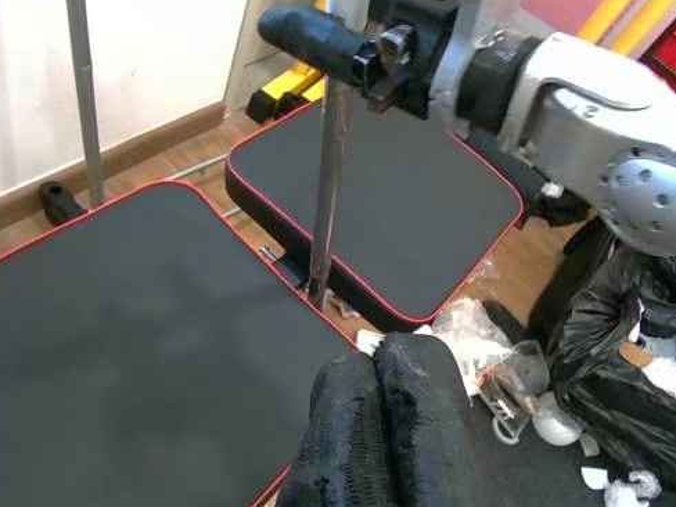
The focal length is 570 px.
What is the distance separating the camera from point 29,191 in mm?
950

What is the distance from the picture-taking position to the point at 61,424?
38.7 cm

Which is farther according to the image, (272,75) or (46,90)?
(272,75)

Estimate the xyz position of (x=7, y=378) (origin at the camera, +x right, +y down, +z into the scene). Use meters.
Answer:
(-0.231, 0.088, 0.392)

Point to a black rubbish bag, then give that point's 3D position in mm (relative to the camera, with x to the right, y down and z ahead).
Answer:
(675,385), at (679, 266, 1100)

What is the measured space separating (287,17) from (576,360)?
0.878 metres

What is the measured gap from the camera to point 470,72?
0.892 feet

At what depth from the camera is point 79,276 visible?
0.455m

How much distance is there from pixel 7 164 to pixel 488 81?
2.814 feet

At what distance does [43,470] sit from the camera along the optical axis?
14.45 inches

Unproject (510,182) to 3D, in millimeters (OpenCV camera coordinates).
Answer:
(233, -95, 755)

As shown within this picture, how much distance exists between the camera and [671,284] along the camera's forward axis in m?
1.155

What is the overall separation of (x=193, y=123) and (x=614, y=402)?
3.248 ft

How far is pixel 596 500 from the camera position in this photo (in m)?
1.029

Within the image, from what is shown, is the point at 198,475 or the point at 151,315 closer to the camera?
the point at 198,475

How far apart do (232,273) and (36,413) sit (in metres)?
0.191

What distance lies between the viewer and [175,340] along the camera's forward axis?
1.488 feet

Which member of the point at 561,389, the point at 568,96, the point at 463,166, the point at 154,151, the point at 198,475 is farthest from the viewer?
the point at 154,151

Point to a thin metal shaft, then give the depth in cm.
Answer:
(330, 179), 43.3 cm
